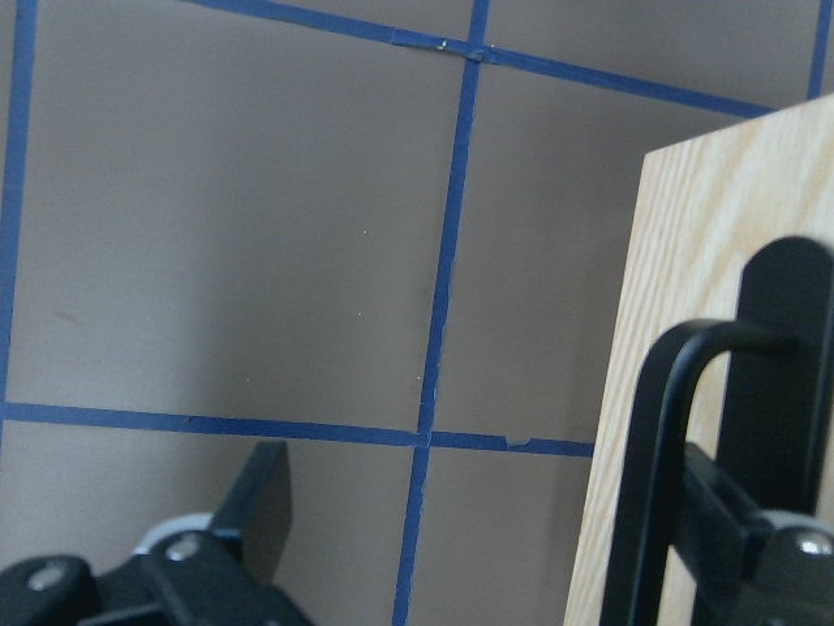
Up or down, going by the wrist camera, to point the end effector at the bar seen at (652, 444)? Format: JSON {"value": "up"}
left/right distance from the fingertips to the bar seen at (652, 444)
Use metres. Format: JSON Use signs: + is right. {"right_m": 0.037}
